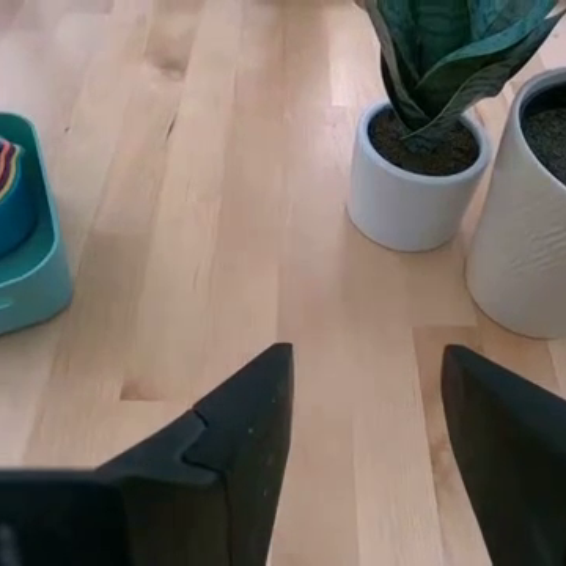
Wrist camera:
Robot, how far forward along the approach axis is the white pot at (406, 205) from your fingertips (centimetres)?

approximately 25.5 centimetres

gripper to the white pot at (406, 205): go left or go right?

right

